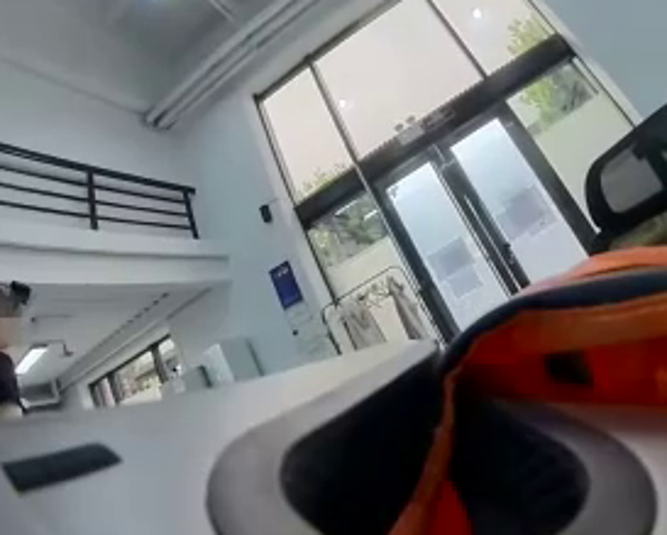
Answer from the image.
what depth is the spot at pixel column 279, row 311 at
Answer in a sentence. Relative to the camera, the spot at pixel column 279, row 311 sits at a depth of 4.10 m.
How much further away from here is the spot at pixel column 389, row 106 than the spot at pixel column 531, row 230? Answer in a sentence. The additional distance from the camera to the spot at pixel column 389, row 106, beyond the spot at pixel column 531, row 230, is 0.69 m.
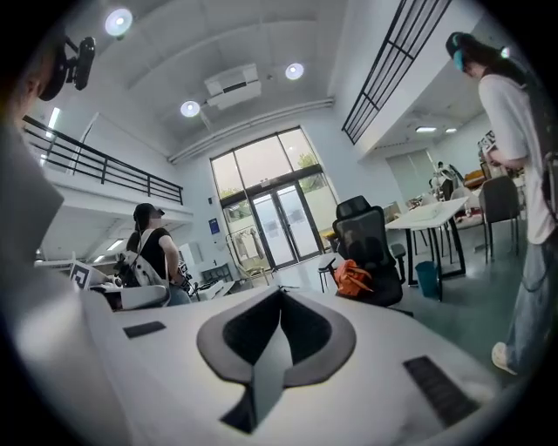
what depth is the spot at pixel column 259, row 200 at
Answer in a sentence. Relative to the camera, the spot at pixel column 259, row 200 sits at a depth of 4.01 m.
